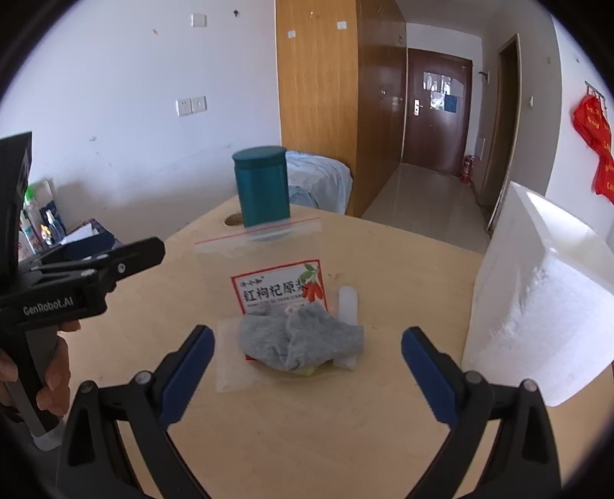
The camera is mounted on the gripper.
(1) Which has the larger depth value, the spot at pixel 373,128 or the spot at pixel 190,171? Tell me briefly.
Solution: The spot at pixel 373,128 lies farther out.
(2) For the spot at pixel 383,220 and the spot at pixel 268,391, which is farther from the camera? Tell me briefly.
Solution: I'd go with the spot at pixel 383,220.
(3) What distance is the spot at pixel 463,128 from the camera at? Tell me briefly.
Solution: The spot at pixel 463,128 sits about 256.3 centimeters away.
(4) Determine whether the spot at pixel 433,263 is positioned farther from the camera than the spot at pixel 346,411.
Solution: yes
